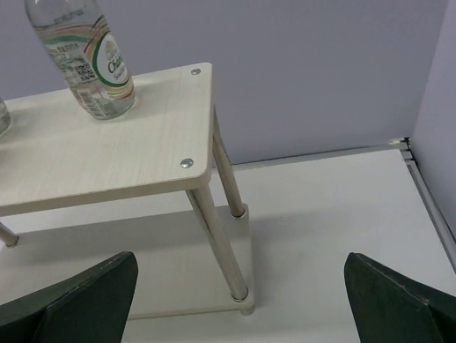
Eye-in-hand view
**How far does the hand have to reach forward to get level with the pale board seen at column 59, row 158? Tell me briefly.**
The pale board seen at column 59, row 158 is 18.9 cm ahead.

